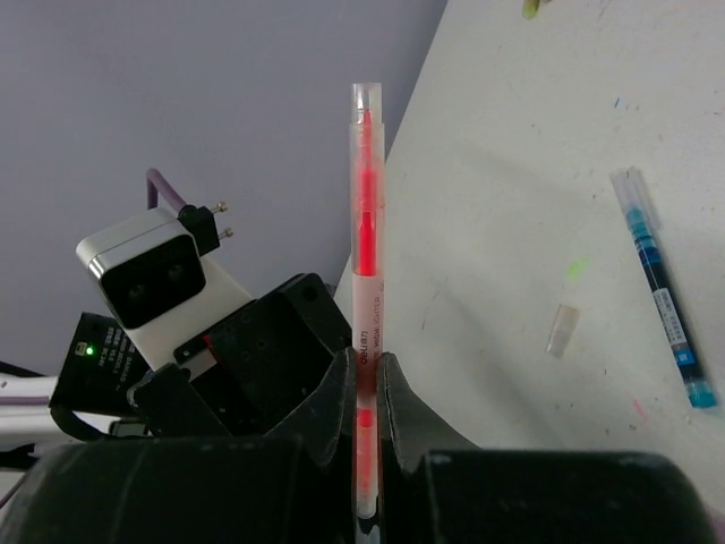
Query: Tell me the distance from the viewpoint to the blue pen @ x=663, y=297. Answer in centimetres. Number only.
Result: 22.7
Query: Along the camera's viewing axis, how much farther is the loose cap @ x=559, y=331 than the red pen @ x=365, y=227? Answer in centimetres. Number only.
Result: 17.0
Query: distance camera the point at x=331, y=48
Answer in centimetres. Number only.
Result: 59.0
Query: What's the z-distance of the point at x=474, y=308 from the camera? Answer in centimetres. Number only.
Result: 37.9
